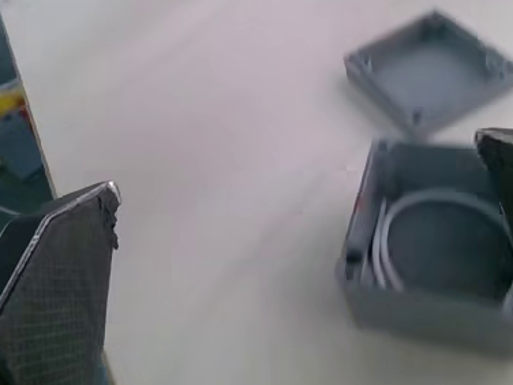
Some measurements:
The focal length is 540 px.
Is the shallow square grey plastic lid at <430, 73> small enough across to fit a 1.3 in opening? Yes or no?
no
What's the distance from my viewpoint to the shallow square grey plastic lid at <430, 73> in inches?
12.6 in
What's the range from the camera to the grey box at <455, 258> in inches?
9.1 in
